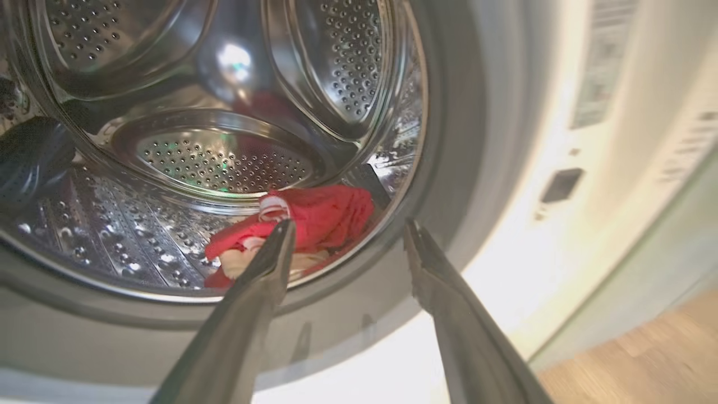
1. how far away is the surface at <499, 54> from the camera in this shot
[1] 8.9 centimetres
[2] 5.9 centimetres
[1]
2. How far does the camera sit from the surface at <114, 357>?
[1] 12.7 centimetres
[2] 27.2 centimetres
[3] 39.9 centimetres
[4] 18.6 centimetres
[4]
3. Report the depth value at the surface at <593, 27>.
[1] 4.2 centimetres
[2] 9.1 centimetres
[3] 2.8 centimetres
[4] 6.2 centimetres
[2]
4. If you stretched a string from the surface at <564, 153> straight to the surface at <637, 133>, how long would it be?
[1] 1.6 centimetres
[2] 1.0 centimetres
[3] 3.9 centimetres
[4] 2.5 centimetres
[3]
